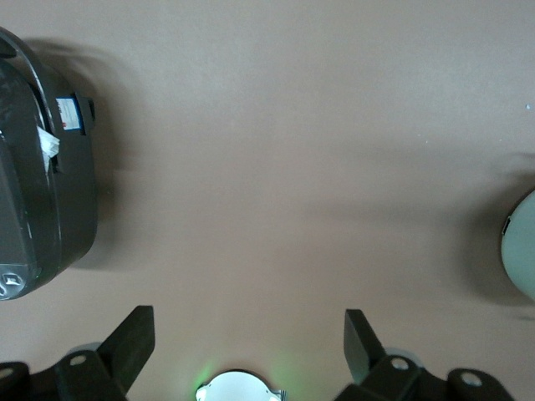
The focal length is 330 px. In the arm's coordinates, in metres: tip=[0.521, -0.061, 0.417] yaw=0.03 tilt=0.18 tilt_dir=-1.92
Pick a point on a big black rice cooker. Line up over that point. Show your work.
Big black rice cooker: at (41, 191)
Going straight down, the gripper lands at: (280, 177)
Error right in the image ≈ -0.323 m
Error up in the image ≈ 0.011 m (measured parallel to the ground, though from here the point appears below the landing spot)
Image right, in the arm's axes = (cos(yaw), sin(yaw)) = (cos(0.03), sin(0.03)) = (1.000, 0.030)
Image up, in the arm's axes = (-sin(yaw), cos(yaw)) = (-0.030, 1.000)
Move = error right * image right + error up * image up = -0.323 * (1.000, 0.030) + 0.011 * (-0.030, 1.000) = (-0.323, 0.001) m
New position = tip + move = (0.521, -0.061) + (-0.323, 0.001) = (0.198, -0.060) m
Distance to move = sqrt((-0.323)^2 + 0.001^2) = 0.323 m
Already lined up (within 0.02 m)? 0.323 >= 0.02, so no
